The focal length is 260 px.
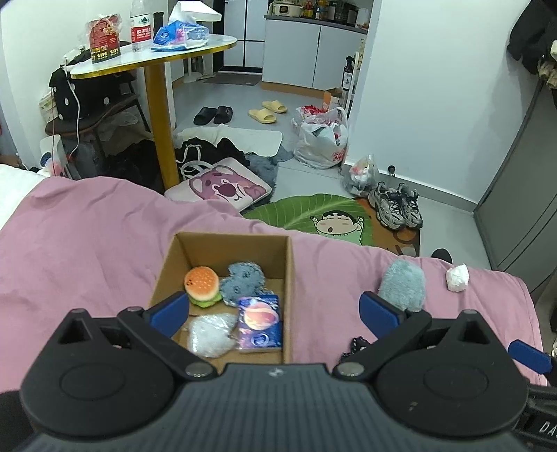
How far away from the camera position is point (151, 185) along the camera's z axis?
106.6 cm

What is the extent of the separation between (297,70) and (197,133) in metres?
1.218

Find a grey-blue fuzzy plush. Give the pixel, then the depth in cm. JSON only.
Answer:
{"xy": [244, 282], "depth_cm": 34.6}

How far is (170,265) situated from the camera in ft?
1.023

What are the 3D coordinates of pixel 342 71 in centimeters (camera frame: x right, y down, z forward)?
(60.9, -144.4, 193.4)

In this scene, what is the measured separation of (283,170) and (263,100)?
1062 millimetres

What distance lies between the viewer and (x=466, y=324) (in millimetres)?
75

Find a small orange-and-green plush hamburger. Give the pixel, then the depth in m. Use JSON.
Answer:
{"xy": [203, 286], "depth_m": 0.340}

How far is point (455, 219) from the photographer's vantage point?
4.048ft

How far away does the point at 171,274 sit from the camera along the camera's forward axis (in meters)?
0.312

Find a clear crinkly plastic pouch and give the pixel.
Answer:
[211,335]

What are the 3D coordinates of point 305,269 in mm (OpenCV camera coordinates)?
(49, 58, 408)

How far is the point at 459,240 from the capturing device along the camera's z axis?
112.9 cm

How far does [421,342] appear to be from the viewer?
0.265 ft

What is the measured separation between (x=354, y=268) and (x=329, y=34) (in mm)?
2207

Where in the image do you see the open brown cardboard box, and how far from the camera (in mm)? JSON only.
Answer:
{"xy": [289, 278], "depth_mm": 282}

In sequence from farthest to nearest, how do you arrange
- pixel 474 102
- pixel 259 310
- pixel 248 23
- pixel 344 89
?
pixel 248 23 > pixel 344 89 > pixel 474 102 > pixel 259 310

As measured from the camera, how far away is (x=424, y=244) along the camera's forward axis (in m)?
1.089

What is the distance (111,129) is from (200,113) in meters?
0.654

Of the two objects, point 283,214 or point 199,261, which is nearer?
point 199,261

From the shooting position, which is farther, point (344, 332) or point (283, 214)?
point (283, 214)
